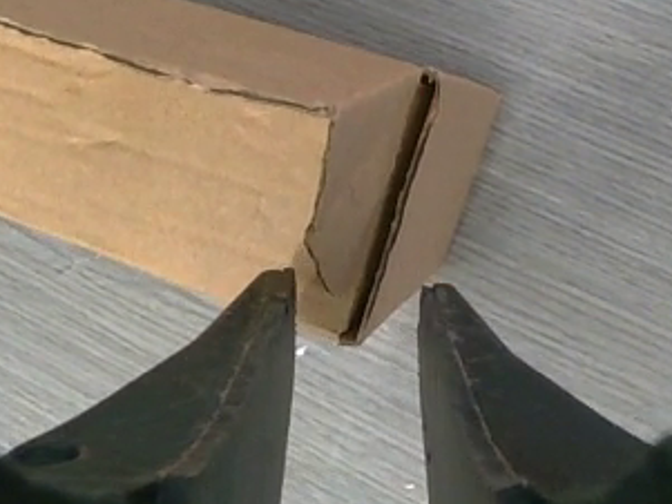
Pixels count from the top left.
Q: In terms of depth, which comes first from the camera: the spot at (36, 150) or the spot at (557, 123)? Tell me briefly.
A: The spot at (36, 150), it seems.
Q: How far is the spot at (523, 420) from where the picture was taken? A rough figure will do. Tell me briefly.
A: 3 inches or so.
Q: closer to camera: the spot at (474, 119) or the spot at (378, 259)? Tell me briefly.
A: Looks like the spot at (378, 259).
